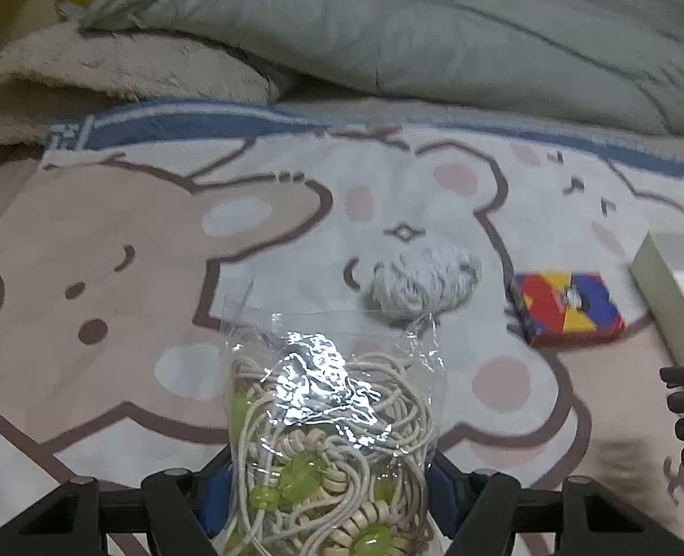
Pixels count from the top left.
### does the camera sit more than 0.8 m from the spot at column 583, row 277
nope

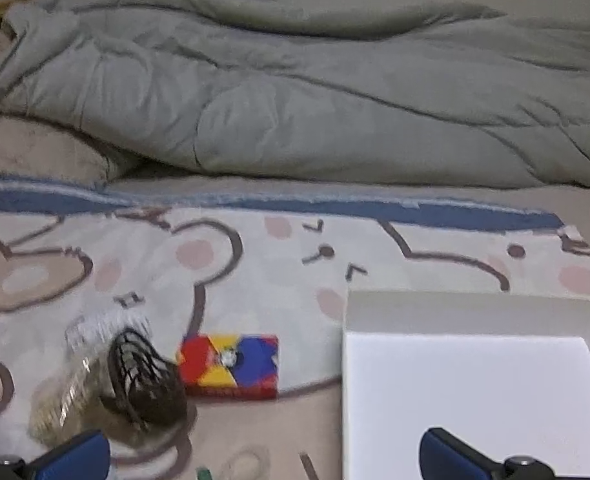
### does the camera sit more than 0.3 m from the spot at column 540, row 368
yep

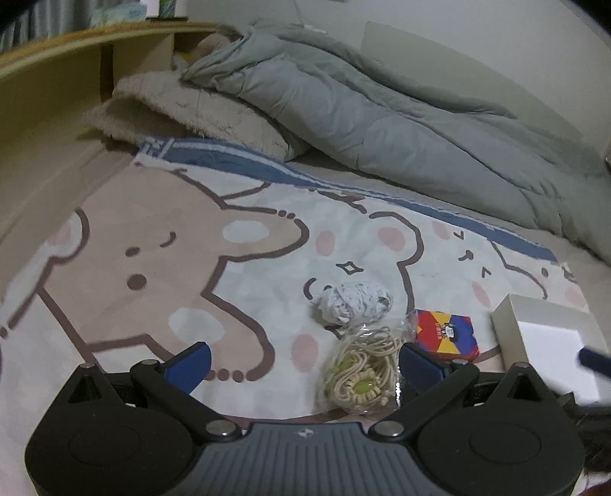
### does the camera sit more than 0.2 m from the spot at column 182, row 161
yep

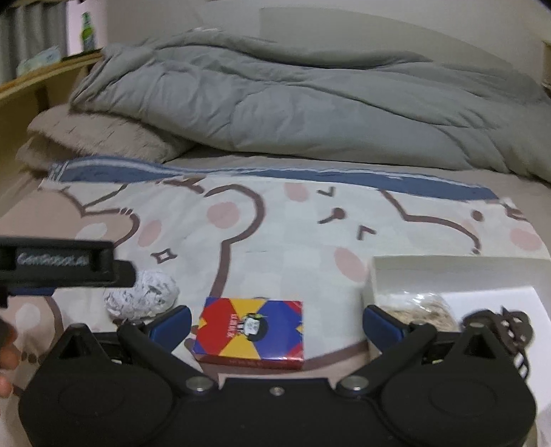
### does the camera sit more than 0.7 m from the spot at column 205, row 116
nope

